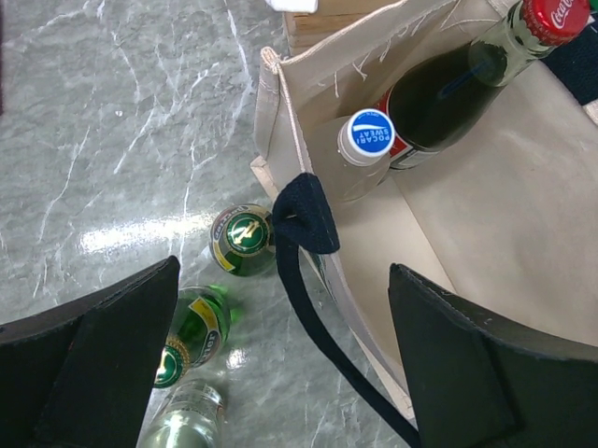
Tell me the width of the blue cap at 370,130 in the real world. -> 2.8 centimeters
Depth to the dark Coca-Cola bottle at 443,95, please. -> 21.5 centimeters
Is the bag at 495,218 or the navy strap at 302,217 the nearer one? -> the navy strap
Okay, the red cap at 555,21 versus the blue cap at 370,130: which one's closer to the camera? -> the red cap
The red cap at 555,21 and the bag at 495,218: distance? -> 21.4 centimeters
